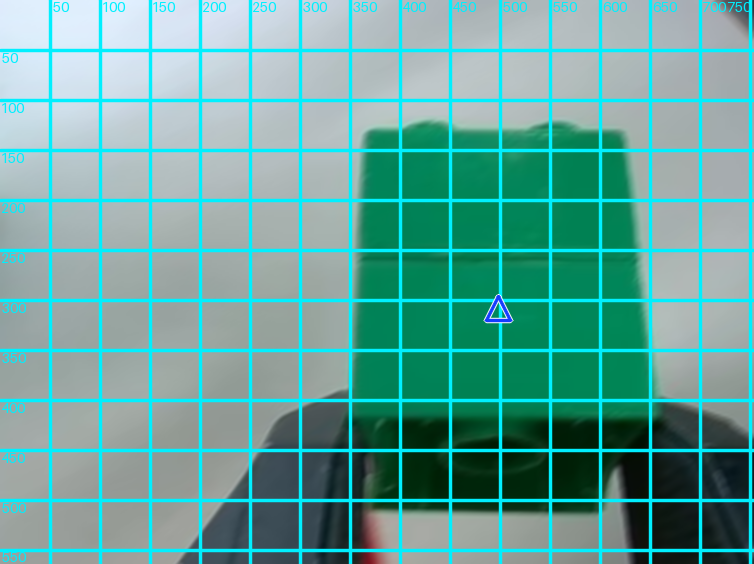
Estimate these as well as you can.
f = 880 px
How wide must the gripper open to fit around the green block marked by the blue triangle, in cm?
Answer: 3.0
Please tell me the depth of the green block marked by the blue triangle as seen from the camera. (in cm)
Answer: 9.0
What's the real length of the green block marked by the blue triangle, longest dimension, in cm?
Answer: 4.4
